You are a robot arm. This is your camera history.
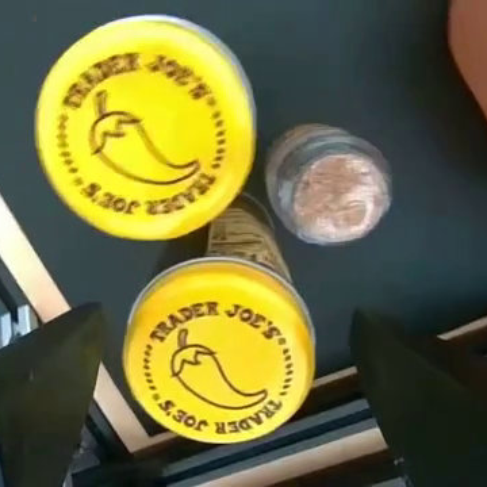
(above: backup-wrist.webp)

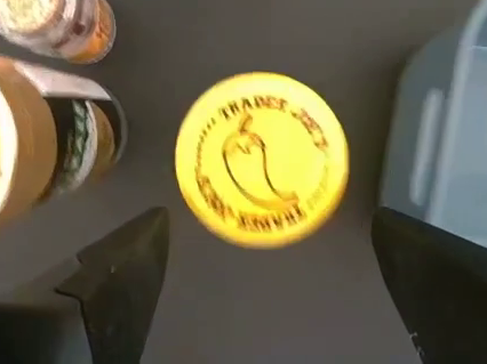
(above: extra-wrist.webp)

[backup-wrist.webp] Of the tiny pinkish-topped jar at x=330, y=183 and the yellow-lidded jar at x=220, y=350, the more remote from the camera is the tiny pinkish-topped jar.
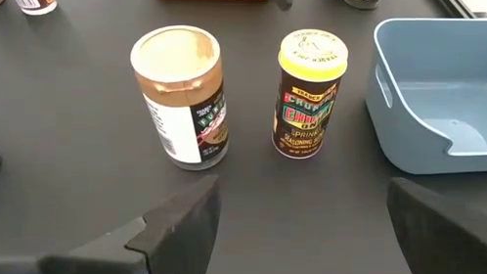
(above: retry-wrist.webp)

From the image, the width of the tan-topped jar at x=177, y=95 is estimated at 2 inches.
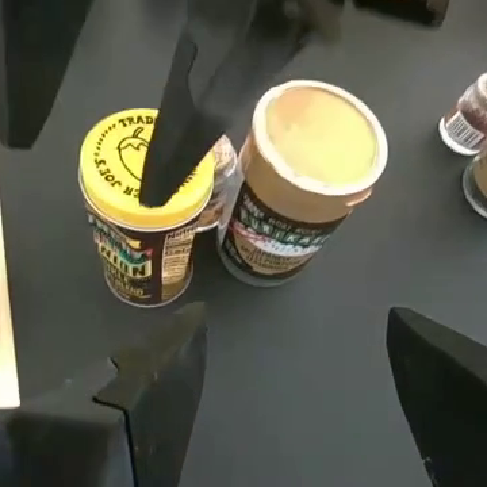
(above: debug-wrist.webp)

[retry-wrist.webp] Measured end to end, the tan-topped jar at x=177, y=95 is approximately 5 inches.
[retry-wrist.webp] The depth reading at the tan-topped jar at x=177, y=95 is 8 inches.
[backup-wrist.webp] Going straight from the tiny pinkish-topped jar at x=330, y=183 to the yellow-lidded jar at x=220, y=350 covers 3 inches.
